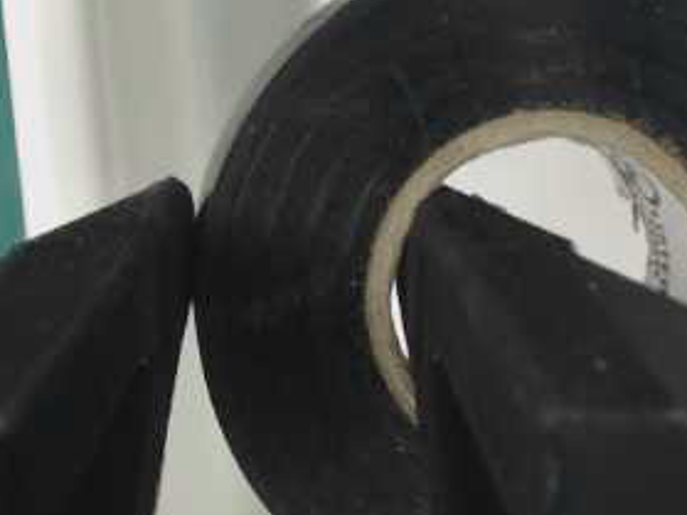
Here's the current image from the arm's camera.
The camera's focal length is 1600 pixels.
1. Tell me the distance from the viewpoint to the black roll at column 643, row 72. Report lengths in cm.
15.7
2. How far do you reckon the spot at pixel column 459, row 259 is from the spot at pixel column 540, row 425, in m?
0.032
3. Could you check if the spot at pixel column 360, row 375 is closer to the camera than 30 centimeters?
Yes.
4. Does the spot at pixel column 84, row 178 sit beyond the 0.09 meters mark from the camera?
Yes.
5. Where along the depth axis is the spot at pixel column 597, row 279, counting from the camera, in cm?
12.0
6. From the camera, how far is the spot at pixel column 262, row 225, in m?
0.154
